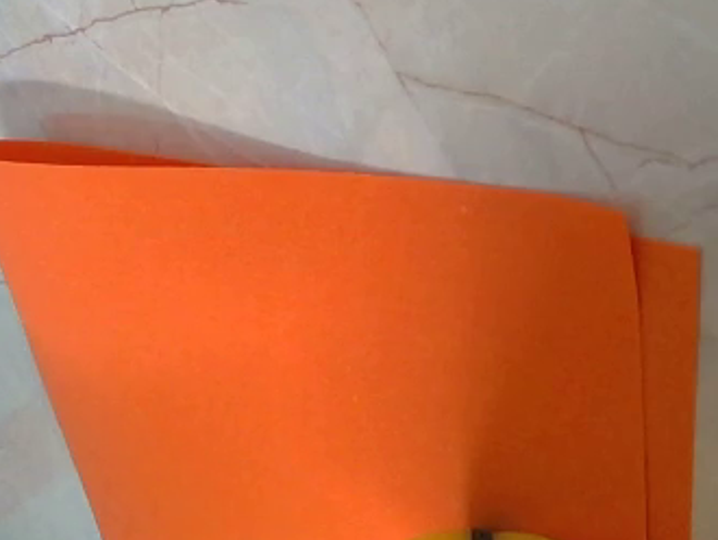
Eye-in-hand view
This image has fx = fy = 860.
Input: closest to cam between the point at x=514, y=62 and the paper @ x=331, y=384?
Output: The point at x=514, y=62
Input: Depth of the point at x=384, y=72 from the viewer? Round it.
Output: About 7 cm
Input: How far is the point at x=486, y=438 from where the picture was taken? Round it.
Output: About 8 cm
